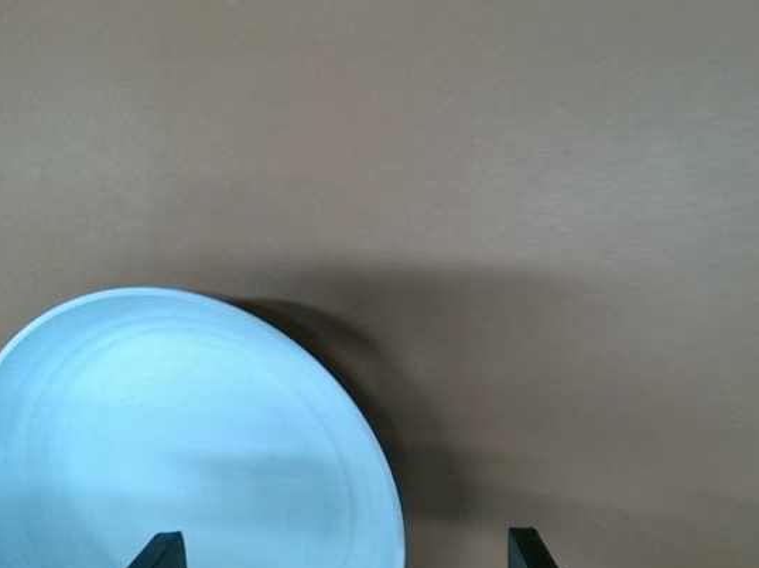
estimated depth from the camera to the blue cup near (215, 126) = Can't see any blue cup
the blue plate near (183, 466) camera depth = 9.9 in
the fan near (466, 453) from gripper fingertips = Not in the image
